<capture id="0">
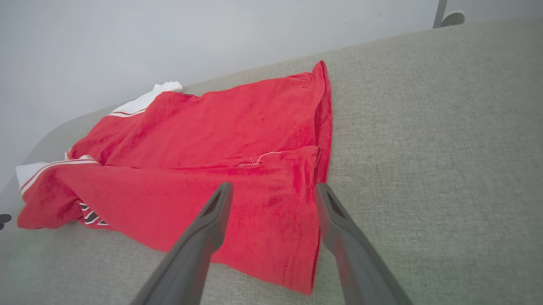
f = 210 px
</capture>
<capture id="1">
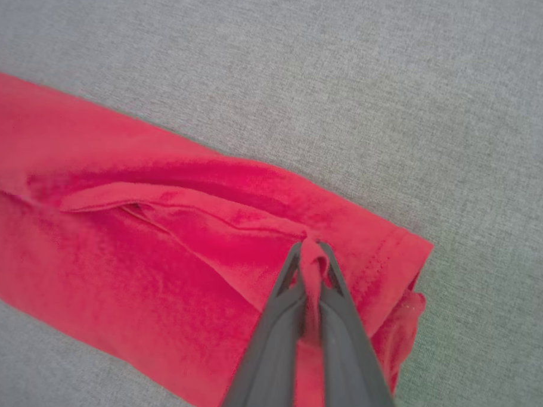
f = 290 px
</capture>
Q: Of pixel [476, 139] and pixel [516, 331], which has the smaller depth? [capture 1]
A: pixel [516, 331]
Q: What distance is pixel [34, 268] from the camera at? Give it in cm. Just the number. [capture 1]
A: 17.6
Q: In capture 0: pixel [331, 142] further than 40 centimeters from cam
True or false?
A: false
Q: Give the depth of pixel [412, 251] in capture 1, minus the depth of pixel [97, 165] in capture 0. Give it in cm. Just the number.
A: -13.9
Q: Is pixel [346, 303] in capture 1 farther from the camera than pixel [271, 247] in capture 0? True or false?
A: false
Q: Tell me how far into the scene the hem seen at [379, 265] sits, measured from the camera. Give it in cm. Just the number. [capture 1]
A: 12.5
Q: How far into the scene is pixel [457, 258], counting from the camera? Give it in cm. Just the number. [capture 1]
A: 14.0
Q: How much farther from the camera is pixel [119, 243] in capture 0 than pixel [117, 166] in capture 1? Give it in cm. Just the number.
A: 5.1
